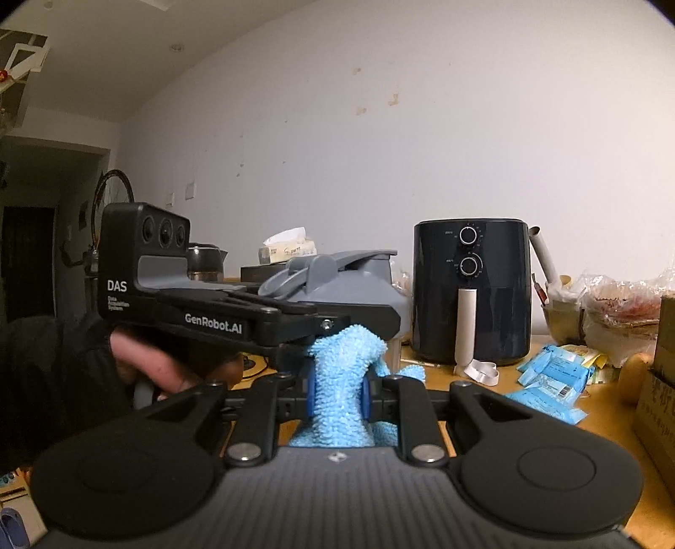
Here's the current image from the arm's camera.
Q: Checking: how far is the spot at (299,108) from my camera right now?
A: Roughly 1.26 meters.
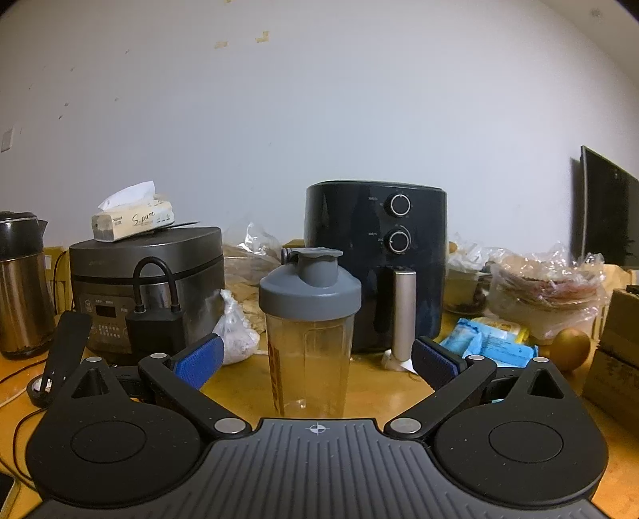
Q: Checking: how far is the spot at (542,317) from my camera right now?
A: Roughly 0.43 meters.
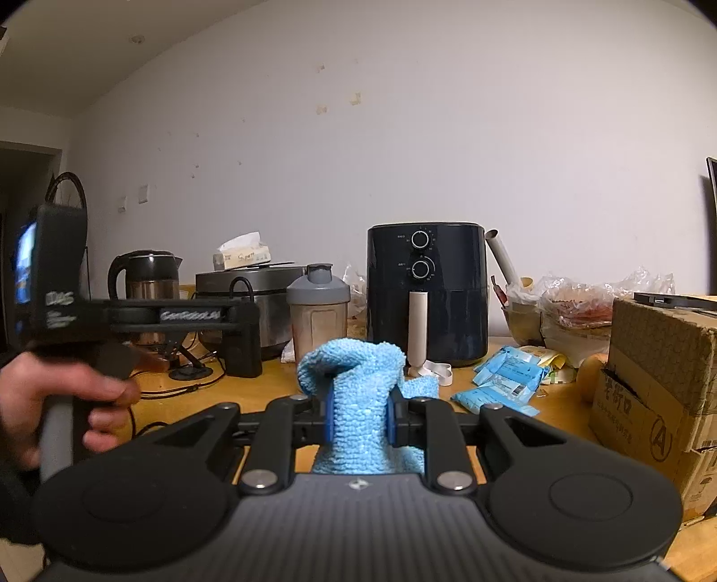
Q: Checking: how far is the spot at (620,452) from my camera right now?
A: Roughly 0.24 meters.
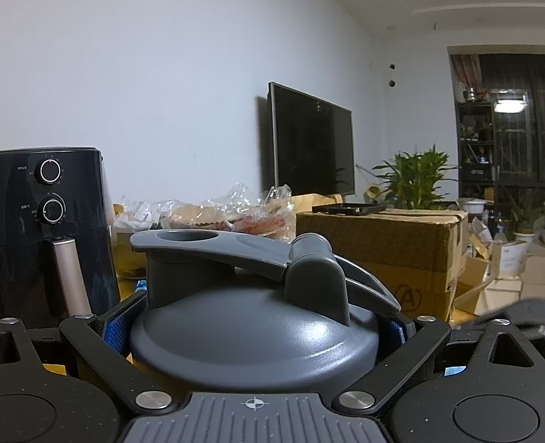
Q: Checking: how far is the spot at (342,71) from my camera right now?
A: Roughly 2.39 meters.
